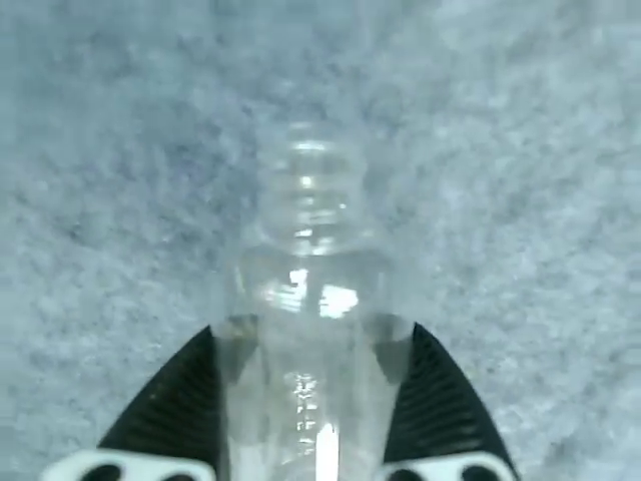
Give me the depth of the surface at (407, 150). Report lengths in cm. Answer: 9.9 cm
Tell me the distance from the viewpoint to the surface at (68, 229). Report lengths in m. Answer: 0.118 m
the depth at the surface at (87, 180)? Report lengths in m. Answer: 0.111 m
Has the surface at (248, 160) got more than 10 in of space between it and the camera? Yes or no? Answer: no
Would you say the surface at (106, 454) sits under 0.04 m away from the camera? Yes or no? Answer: no
